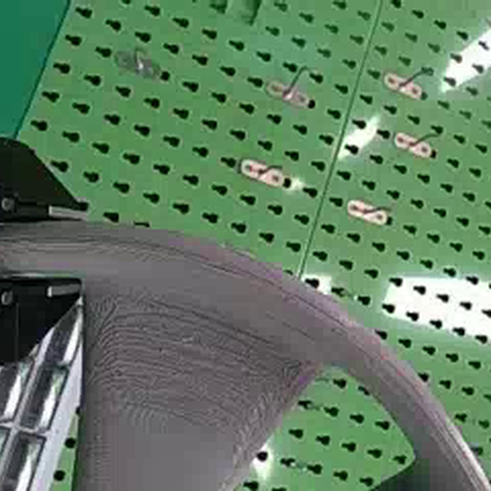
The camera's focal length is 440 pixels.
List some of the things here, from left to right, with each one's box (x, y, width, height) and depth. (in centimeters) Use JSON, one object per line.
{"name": "metal pegboard hook", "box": [115, 47, 47, 33], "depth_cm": 70.6}
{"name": "metal pegboard hook", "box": [239, 160, 49, 28], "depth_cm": 75.1}
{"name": "metal pegboard hook", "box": [266, 65, 49, 43], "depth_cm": 76.6}
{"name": "metal pegboard hook", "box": [348, 200, 43, 25], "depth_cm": 77.9}
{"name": "metal pegboard hook", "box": [385, 68, 51, 32], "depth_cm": 81.5}
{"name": "metal pegboard hook", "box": [395, 131, 47, 27], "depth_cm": 81.0}

